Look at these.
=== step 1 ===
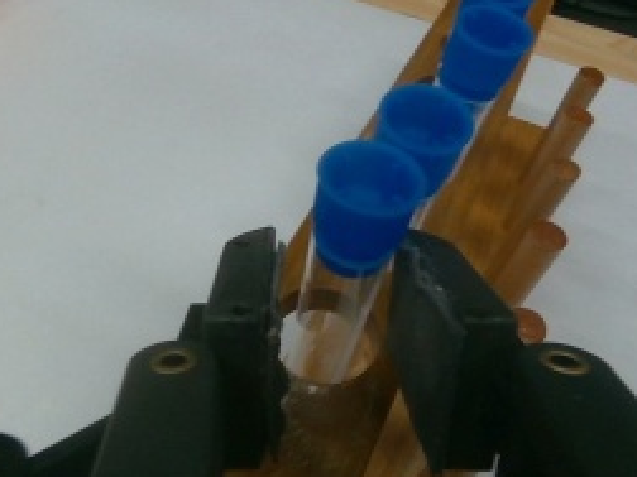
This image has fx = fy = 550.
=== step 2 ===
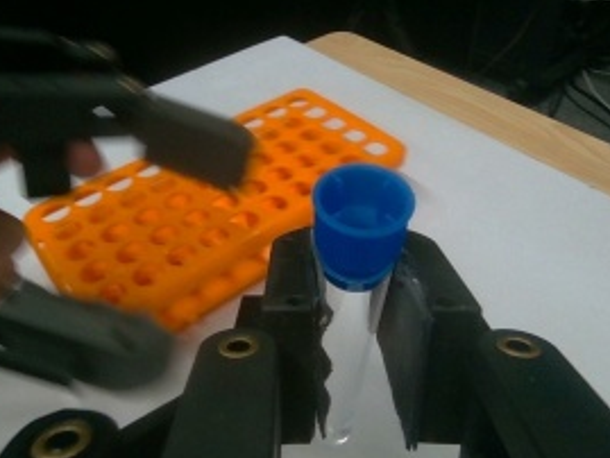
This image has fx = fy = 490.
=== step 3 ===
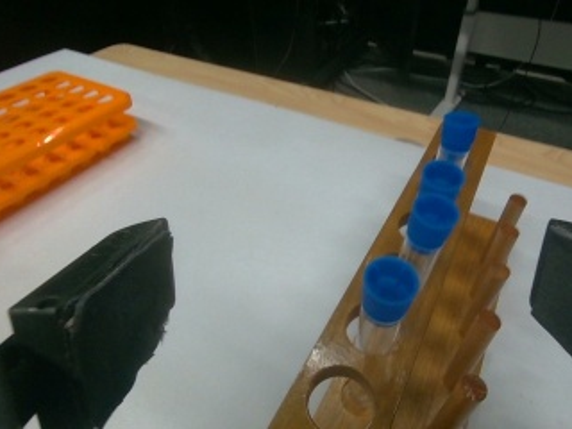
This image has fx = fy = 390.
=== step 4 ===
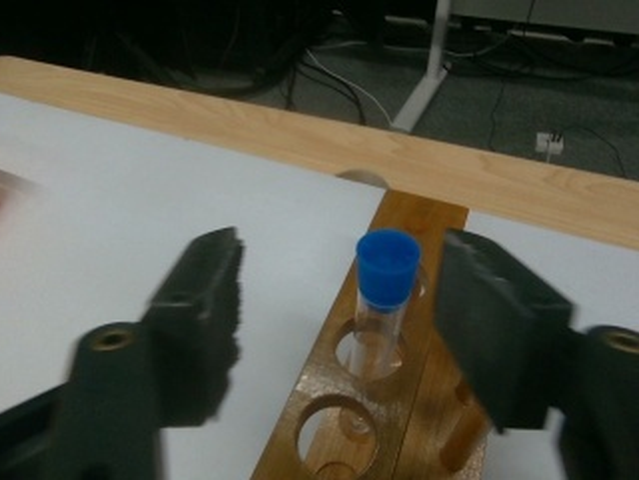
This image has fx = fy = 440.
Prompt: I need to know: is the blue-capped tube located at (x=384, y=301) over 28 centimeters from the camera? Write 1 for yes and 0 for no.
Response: 0

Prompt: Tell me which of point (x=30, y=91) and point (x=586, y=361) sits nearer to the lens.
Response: Point (x=586, y=361), I think.

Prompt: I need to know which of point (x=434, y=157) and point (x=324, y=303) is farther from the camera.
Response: Point (x=434, y=157) is farther.

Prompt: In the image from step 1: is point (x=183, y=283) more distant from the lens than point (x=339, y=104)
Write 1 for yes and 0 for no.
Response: 0

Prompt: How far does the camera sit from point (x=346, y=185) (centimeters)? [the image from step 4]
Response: Depth: 32.1 centimeters.

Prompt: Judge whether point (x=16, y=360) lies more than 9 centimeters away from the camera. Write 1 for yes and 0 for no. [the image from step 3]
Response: 0

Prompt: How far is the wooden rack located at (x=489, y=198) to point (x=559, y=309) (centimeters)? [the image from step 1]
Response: Estimated: 5.4 centimeters.

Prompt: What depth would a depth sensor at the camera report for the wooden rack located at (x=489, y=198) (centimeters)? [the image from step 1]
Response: 24.2 centimeters or so.

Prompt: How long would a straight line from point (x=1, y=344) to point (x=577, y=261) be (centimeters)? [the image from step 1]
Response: The distance is about 23.4 centimeters.

